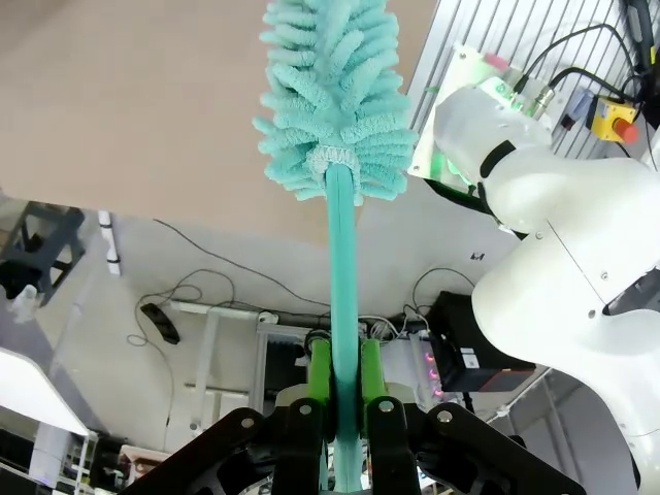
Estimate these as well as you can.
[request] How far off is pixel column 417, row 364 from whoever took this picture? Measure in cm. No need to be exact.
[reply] 201 centimetres
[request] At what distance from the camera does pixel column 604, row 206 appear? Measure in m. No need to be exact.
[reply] 0.27 metres
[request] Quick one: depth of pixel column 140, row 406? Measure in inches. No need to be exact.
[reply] 111 inches
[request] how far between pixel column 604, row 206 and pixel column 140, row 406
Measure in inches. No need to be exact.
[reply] 139 inches
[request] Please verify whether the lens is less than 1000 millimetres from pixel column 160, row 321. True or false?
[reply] False
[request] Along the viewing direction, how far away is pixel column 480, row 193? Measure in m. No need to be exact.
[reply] 0.46 metres
